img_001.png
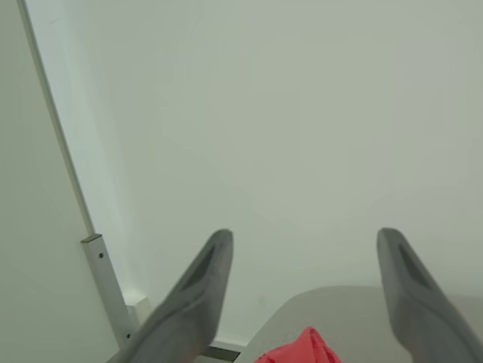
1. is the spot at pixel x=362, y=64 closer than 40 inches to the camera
yes
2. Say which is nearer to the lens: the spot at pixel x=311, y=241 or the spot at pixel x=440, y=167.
spot at pixel x=440, y=167
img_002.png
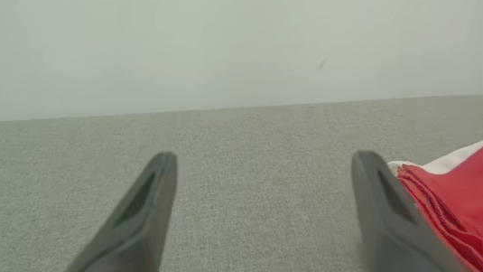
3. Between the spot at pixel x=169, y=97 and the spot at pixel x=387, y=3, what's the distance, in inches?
13.9
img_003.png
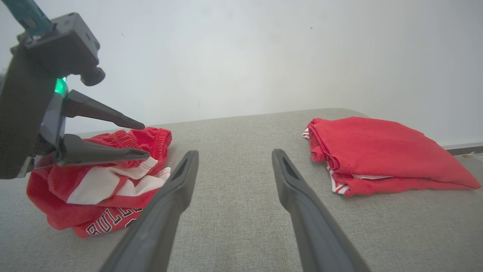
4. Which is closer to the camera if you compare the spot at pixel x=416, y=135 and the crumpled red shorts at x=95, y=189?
crumpled red shorts at x=95, y=189
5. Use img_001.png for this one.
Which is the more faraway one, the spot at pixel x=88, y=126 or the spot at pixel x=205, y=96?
spot at pixel x=88, y=126
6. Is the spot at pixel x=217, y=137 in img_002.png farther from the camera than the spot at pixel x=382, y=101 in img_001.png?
no
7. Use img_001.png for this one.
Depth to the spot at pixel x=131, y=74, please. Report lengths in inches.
33.0
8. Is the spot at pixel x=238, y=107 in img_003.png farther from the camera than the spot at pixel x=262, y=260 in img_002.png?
yes
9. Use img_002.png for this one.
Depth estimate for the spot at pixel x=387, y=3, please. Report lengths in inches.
25.2
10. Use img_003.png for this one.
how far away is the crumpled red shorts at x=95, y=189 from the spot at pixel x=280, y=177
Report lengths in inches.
8.4
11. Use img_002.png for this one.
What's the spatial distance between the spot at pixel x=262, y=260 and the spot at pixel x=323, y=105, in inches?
10.3
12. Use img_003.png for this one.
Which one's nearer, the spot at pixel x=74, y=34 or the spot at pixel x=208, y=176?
spot at pixel x=74, y=34
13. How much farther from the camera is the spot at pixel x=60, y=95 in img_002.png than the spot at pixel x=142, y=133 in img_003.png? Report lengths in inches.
13.7
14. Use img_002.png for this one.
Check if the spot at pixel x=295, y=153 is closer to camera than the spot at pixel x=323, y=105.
yes
